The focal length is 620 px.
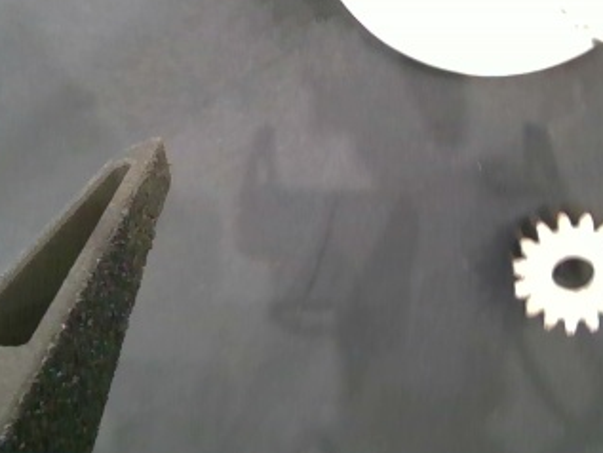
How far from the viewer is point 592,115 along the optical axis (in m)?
0.218

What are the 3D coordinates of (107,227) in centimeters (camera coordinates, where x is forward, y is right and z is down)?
(10.0, -3.0, 0.0)

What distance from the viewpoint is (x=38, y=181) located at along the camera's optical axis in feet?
0.883

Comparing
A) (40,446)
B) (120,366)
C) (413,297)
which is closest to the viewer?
(40,446)

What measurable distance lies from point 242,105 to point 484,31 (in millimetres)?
96

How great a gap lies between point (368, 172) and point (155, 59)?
9.6cm

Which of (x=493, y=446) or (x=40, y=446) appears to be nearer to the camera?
(x=40, y=446)

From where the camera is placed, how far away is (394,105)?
0.760 feet

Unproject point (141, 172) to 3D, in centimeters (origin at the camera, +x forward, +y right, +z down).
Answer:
(11.2, -2.8, -1.0)

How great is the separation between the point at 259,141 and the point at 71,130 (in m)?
0.080

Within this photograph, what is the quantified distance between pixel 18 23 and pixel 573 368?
0.865 ft

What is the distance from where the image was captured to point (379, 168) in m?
0.239

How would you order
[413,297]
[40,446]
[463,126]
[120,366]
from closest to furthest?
[40,446] → [463,126] → [413,297] → [120,366]

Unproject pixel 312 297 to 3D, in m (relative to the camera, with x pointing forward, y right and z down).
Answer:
(0.257, 0.005, 0.029)

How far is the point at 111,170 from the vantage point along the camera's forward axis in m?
0.112

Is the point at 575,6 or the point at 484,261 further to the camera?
the point at 484,261

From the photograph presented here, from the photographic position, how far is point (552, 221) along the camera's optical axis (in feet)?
0.755

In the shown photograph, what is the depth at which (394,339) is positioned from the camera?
0.254 meters

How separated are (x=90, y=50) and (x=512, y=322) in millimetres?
201

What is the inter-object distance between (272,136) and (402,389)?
0.384 ft

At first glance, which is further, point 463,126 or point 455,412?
point 455,412

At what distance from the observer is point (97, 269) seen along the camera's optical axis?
9.3 centimetres

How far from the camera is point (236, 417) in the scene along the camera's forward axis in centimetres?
27.7
